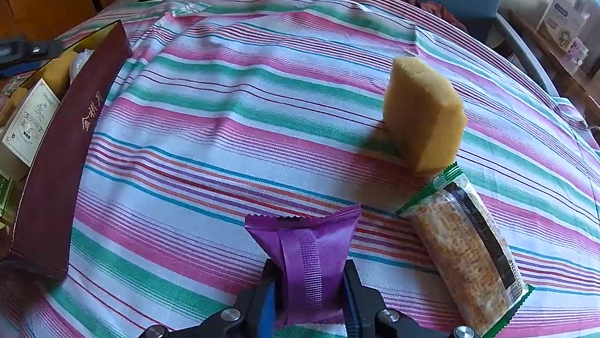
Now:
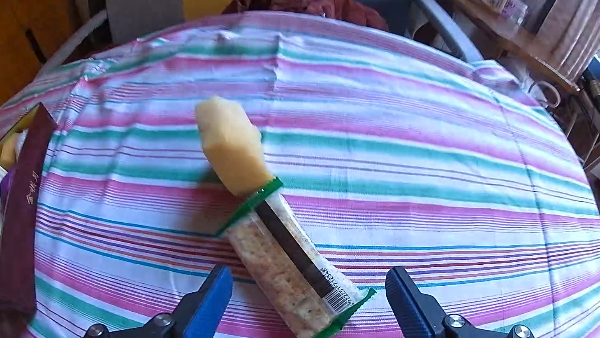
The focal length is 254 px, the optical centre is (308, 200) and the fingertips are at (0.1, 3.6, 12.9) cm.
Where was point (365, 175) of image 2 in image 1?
[506, 180]
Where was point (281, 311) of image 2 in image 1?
[461, 303]
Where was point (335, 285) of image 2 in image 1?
[516, 277]
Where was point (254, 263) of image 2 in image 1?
[449, 249]
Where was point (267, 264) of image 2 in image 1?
[462, 251]
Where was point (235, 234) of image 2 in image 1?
[429, 213]
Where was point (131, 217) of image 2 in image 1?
[263, 171]
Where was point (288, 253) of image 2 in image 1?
[484, 241]
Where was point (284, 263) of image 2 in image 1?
[479, 252]
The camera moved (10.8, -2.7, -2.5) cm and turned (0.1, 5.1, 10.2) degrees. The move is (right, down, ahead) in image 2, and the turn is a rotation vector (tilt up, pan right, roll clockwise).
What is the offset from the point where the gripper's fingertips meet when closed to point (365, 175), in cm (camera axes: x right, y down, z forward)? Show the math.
Same point in image 1: (506, 180)
Lens distortion: too large to triangulate
Estimated depth ~ 21.8 cm
Right of the camera = (x - centre x) * depth / focal length = (365 - 308) * 21.8 / 254 = 4.9 cm
Down from the camera = (y - centre y) * depth / focal length = (175 - 200) * 21.8 / 254 = -2.1 cm
Offset = (right, down, depth) - fingertips = (4.9, -2.1, 21.8) - (0.1, 3.6, 12.9) = (4.8, -5.7, 8.9) cm
Is that point where the fingertips would close? no
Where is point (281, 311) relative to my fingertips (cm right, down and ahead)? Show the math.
Same point in image 1: (461, 303)
Lens distortion: too large to triangulate
Estimated depth ~ 15.1 cm
Right of the camera ~ -1.8 cm
Down from the camera ~ 7.1 cm
Offset = (right, down, depth) - fingertips = (-1.8, 7.1, 15.1) - (0.1, 3.6, 12.9) = (-1.9, 3.5, 2.2) cm
Is that point where the fingertips would close? no
